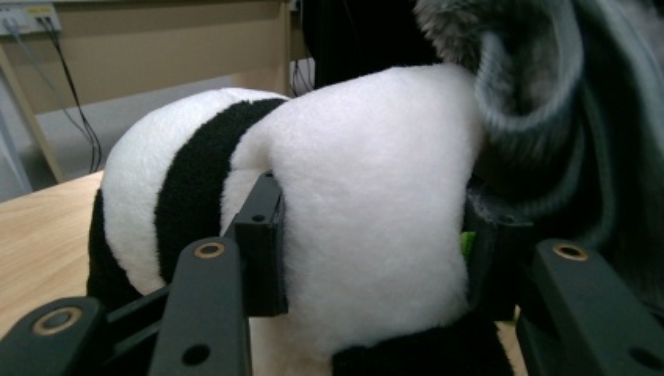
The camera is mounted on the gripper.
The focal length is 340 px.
I'd like to know which is nearer the camera: the point at <10, 121> or the point at <229, 110>. Answer in a sentence. -> For the point at <10, 121> versus the point at <229, 110>, closer to the camera is the point at <229, 110>.
I'd like to know which is nearer the camera: the point at <124, 112> or the point at <194, 184>. Answer in a sentence. -> For the point at <124, 112> versus the point at <194, 184>, closer to the camera is the point at <194, 184>.
I'd like to know which is nearer the camera: the point at <93, 93> or the point at <523, 271>. Answer in a sentence. -> For the point at <93, 93> versus the point at <523, 271>, closer to the camera is the point at <523, 271>.
Distance of the point at <351, 243> from the lens? [inches] Answer in a sentence. -> In this image, the depth of the point at <351, 243> is roughly 3.0 inches.
